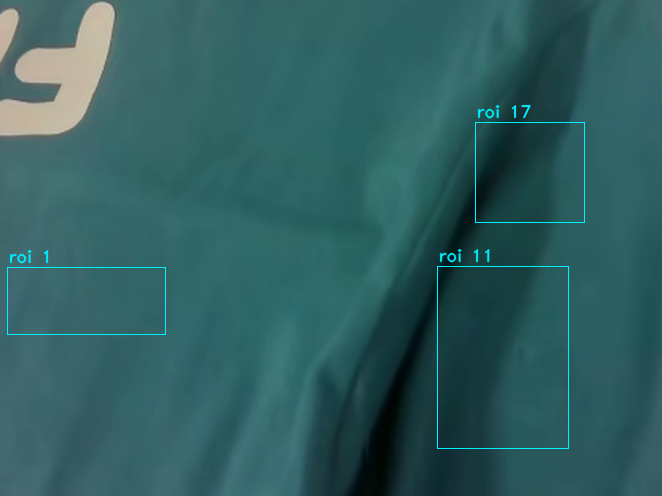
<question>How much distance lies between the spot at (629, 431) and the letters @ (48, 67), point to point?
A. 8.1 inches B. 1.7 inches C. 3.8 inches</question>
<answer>A</answer>
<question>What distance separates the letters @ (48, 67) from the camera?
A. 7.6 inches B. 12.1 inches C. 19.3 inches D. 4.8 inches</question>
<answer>B</answer>
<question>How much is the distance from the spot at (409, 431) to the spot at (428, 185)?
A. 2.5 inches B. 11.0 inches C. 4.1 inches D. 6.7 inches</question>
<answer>A</answer>
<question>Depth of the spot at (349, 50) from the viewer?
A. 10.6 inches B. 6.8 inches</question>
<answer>A</answer>
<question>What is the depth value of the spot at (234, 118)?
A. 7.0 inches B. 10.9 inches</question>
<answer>B</answer>
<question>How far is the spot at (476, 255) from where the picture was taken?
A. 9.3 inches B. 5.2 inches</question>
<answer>A</answer>
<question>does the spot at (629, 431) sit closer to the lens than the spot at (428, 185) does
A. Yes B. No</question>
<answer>A</answer>
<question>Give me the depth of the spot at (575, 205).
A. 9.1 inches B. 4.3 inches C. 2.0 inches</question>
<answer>A</answer>
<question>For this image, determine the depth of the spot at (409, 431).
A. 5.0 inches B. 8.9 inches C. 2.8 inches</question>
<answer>B</answer>
